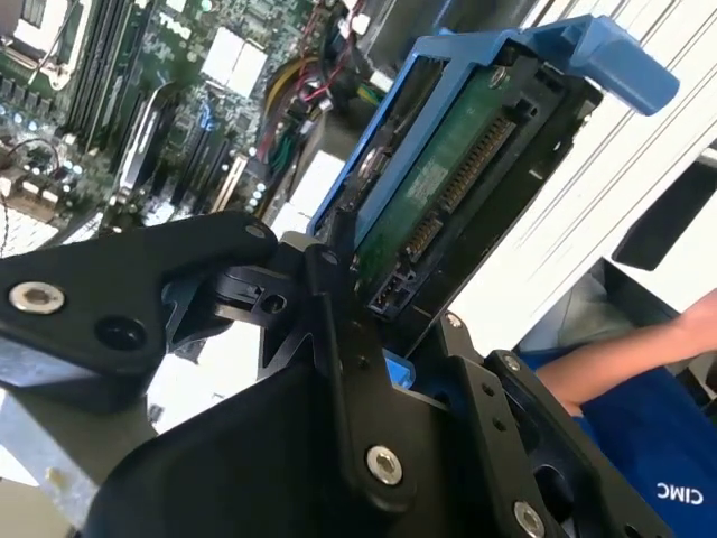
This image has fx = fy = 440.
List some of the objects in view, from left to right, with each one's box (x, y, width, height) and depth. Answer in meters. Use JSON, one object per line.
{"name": "green computer motherboard", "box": [0, 0, 319, 230], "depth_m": 0.337}
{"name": "black rectangular object", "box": [12, 84, 16, 22], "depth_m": 0.386}
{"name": "black rectangular object", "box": [26, 92, 14, 18], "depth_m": 0.388}
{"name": "black rectangular object", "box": [38, 99, 15, 18], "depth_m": 0.391}
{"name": "black rectangular object", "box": [236, 114, 15, 19], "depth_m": 0.410}
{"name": "black rectangular object", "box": [613, 163, 104, 108], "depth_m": 0.636}

